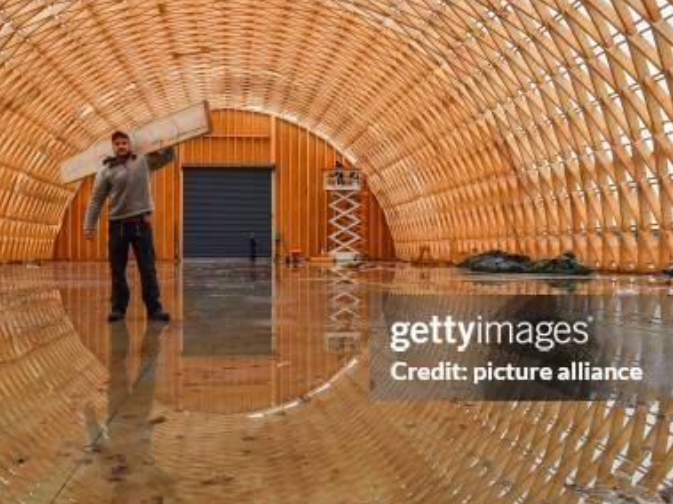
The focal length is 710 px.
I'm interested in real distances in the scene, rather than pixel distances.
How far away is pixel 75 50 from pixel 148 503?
53.4 metres

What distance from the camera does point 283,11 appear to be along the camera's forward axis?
51.5 metres

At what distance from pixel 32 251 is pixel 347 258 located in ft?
106

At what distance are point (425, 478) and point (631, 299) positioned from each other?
46.9 ft

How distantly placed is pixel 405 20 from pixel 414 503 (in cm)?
4545

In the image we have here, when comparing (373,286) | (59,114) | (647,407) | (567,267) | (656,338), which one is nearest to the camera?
(647,407)

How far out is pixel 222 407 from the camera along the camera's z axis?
4784mm

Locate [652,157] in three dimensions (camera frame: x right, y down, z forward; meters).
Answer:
(14.59, -4.45, 34.45)

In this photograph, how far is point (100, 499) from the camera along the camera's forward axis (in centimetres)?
293

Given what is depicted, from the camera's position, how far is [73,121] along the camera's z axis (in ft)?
211

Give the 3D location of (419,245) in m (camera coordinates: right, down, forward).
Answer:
(8.03, -0.65, 70.57)

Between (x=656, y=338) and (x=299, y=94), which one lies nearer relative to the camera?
(x=656, y=338)

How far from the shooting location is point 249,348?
7.68 metres

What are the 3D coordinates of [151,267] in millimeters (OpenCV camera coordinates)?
(-2712, 222, 10282)

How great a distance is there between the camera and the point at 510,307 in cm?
1271

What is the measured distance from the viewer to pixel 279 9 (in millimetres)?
51252

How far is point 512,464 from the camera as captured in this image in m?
3.63

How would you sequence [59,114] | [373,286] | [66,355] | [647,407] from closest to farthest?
[647,407]
[66,355]
[373,286]
[59,114]

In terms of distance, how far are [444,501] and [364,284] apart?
1927cm

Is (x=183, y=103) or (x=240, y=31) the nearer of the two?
(x=240, y=31)

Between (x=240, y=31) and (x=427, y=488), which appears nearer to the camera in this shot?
(x=427, y=488)

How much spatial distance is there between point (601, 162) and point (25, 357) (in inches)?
1448

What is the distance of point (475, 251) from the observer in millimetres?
57337
